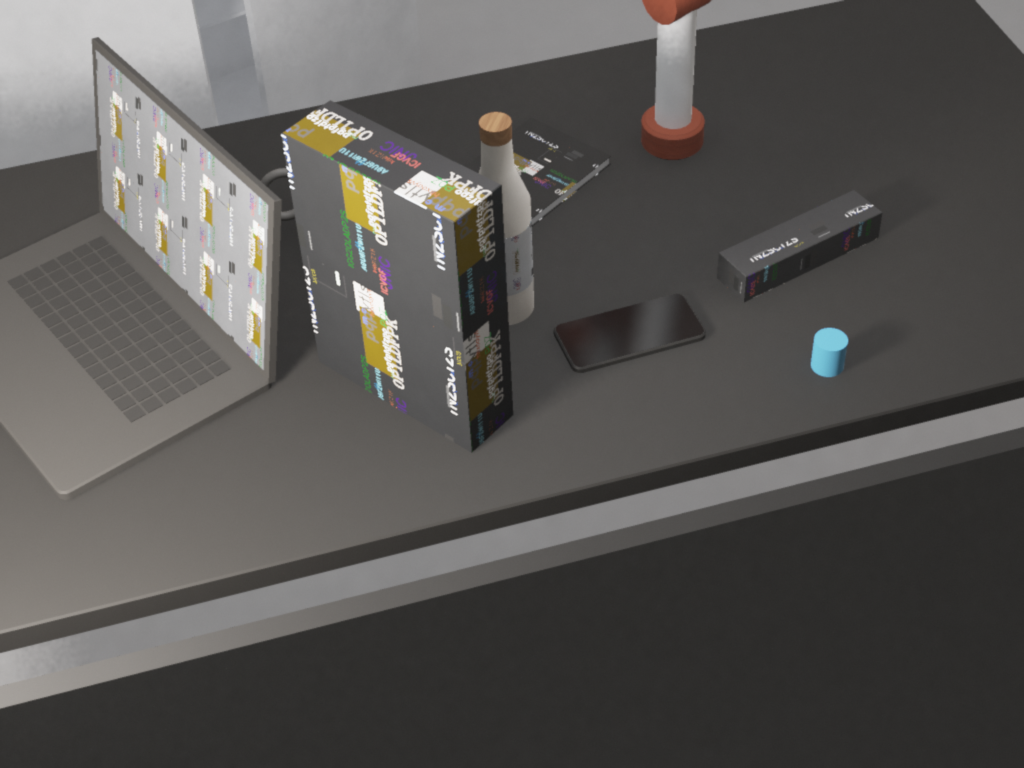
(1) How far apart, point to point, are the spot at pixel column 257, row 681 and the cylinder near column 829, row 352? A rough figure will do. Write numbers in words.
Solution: two feet
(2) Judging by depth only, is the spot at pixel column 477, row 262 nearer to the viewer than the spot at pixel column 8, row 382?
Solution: yes
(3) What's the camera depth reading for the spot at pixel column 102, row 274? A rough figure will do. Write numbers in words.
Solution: six feet
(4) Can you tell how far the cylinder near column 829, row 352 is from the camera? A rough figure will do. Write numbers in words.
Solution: five feet
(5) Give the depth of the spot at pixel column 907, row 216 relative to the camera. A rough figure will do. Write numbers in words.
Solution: six feet
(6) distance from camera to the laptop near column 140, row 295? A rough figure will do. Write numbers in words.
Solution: six feet
